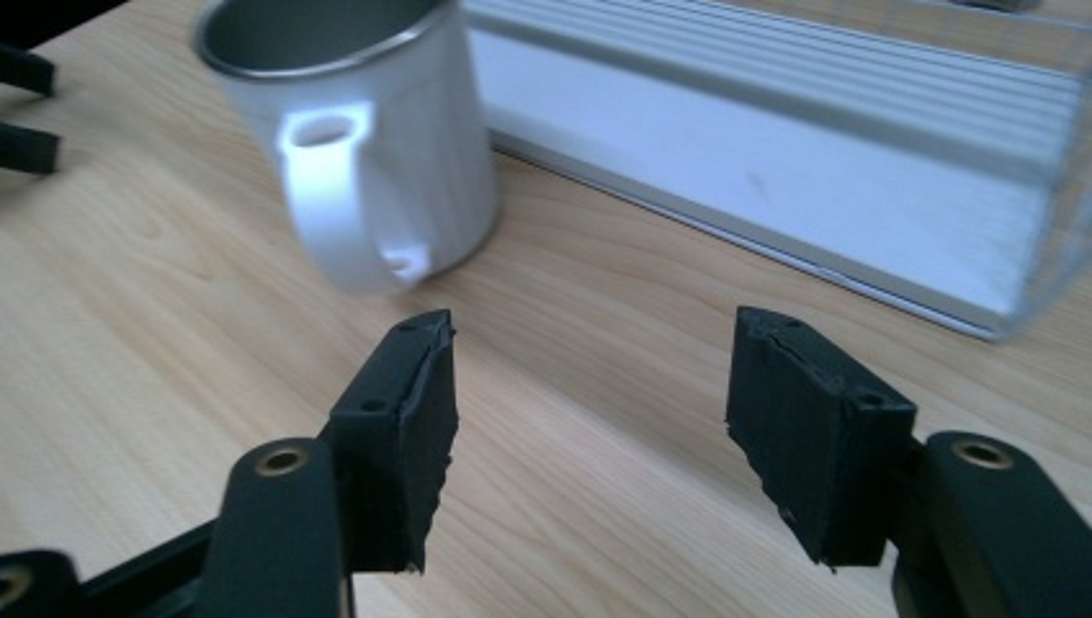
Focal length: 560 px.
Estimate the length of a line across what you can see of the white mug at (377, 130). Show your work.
Physical size: about 7.4 cm
Endpoints: (266, 153), (480, 110)
Apparent size = sqrt((480 - 266)^2 + (153 - 110)^2) = 218 px
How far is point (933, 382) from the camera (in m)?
0.191
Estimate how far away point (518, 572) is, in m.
0.170
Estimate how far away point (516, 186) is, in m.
0.270
